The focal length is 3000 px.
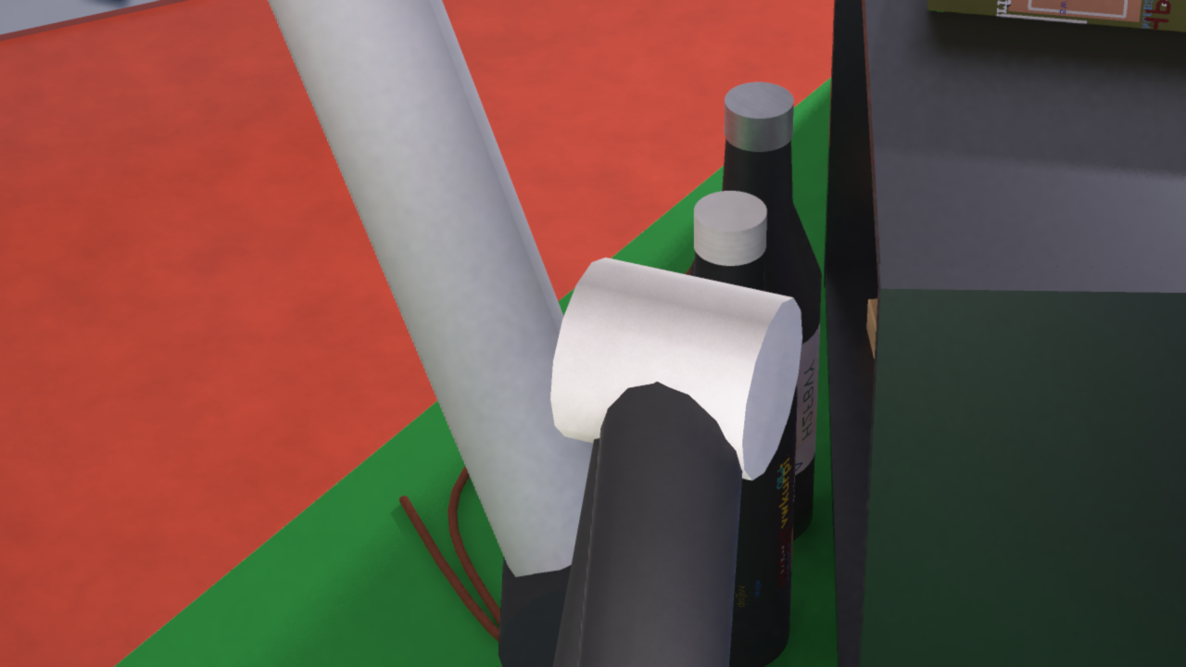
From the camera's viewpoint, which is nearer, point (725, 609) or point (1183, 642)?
point (725, 609)

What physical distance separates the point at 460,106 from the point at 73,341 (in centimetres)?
185.7

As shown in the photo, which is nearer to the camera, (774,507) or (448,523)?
(774,507)

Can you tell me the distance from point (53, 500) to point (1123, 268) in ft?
5.826

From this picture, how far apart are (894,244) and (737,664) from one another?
357 millimetres

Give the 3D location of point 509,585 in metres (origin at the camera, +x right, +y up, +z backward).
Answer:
(-0.033, -0.099, -1.180)

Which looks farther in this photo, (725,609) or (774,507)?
(774,507)

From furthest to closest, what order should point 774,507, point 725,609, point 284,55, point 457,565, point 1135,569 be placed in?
point 284,55 > point 457,565 > point 774,507 > point 1135,569 > point 725,609

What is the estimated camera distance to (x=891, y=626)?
1104 millimetres

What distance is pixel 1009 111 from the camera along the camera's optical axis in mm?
1104

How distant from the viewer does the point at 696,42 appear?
328.3 cm

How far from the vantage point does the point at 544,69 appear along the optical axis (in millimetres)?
3240

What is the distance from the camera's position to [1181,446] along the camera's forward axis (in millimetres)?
1049

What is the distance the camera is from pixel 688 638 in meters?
0.869

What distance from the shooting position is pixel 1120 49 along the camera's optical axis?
1138 millimetres

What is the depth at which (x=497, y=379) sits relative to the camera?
110.7 centimetres

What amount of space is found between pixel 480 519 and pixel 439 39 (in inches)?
17.31

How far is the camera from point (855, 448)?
1.452 m

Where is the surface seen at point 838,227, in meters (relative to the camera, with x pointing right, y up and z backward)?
(0.128, 0.055, -1.562)

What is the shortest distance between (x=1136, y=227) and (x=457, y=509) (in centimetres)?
48.5

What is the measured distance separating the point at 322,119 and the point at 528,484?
0.171 metres

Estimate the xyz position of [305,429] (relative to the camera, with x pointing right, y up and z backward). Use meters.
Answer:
(-0.263, -0.088, -2.739)

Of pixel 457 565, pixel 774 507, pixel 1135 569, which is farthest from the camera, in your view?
pixel 457 565
